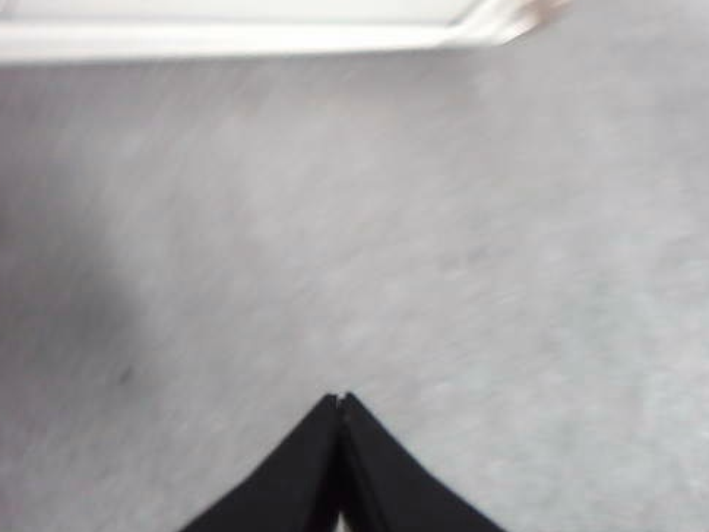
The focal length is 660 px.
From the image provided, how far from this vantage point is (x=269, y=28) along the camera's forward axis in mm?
316

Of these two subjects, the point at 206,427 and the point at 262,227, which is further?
the point at 262,227

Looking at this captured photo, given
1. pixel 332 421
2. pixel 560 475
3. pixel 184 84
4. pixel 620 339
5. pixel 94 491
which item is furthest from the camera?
pixel 620 339

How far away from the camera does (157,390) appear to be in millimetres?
273

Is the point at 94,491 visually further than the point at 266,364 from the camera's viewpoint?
No

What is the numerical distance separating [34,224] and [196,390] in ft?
0.311

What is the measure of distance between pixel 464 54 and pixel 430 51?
0.093 feet

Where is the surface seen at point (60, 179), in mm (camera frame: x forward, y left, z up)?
(278, 124, 37)

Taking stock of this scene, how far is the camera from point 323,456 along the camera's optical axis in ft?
0.333

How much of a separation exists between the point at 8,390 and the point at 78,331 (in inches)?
1.32

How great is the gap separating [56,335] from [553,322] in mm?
282

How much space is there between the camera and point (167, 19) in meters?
0.281

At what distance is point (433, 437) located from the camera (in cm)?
33.7

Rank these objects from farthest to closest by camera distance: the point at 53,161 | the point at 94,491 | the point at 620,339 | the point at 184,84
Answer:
the point at 620,339 > the point at 184,84 > the point at 53,161 > the point at 94,491

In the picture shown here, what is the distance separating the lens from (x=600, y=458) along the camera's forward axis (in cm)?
39.3

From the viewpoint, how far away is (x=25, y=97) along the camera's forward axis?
0.918ft

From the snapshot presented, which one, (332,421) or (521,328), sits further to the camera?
(521,328)

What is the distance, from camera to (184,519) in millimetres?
263

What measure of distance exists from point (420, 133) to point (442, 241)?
67 mm

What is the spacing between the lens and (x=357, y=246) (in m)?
0.348

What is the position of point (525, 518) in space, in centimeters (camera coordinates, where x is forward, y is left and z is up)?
(35.1, -9.0, -13.3)

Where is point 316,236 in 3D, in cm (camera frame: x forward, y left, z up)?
(33.7, 1.9, 1.5)

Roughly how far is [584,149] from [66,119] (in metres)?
0.342
